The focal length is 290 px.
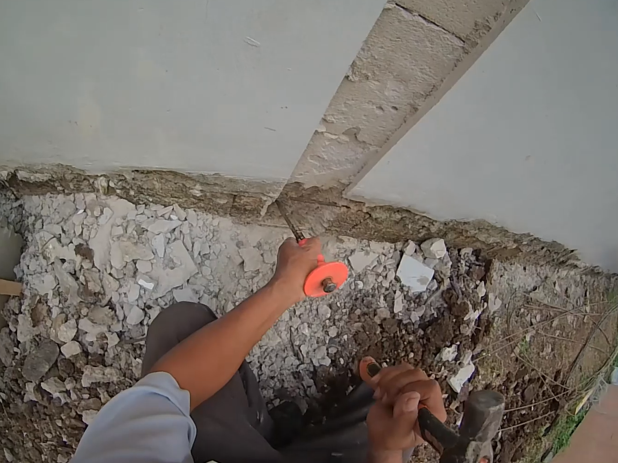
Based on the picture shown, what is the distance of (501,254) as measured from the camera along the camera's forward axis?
86.2cm

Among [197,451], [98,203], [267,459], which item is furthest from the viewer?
[98,203]

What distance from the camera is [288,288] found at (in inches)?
16.75

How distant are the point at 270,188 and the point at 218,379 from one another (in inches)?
12.33

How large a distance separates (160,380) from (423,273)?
682 millimetres

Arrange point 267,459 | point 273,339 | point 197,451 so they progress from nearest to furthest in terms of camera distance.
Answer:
1. point 197,451
2. point 267,459
3. point 273,339

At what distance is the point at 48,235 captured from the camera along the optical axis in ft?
1.44

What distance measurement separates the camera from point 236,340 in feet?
1.22

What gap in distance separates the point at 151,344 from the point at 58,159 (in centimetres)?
36.9

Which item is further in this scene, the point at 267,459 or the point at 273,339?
the point at 273,339

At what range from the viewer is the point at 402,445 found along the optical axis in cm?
22.0

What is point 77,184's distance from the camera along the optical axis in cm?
43.1

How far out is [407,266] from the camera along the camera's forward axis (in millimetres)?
764

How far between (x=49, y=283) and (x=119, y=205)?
0.26 m

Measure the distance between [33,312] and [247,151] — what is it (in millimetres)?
607

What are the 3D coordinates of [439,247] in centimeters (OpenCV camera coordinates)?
(36.4, 4.3, 73.1)

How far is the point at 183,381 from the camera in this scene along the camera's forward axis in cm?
31.2

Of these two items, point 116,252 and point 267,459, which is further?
point 116,252

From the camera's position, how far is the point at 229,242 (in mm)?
651

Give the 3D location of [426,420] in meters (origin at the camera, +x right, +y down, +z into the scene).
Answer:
(0.119, 0.176, 0.211)

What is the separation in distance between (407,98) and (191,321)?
0.43m

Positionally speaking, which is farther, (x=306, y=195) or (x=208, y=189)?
(x=306, y=195)

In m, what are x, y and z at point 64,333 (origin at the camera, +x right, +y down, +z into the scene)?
(-0.494, 0.214, 0.395)
